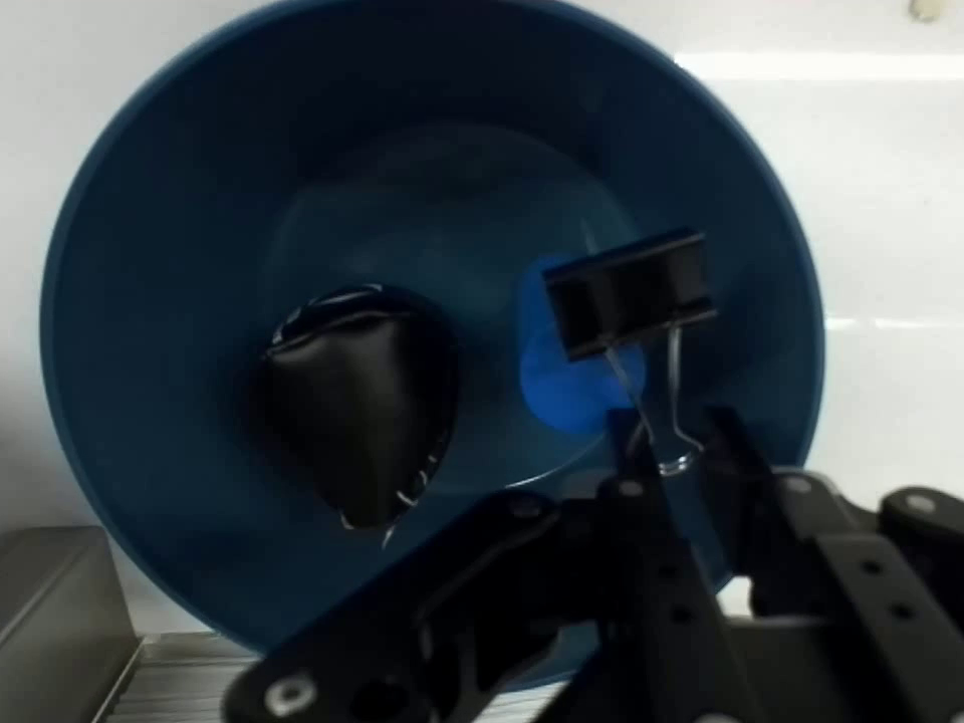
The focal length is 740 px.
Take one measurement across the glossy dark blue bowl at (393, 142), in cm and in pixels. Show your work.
Real size ≈ 16.6 cm
Opposite edges: (50, 404), (760, 155)
Size in pixels = √((760 − 50)² + (404 − 155)²) = 752 px
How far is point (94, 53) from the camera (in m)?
0.201
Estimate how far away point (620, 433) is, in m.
0.155
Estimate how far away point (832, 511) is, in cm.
12.1
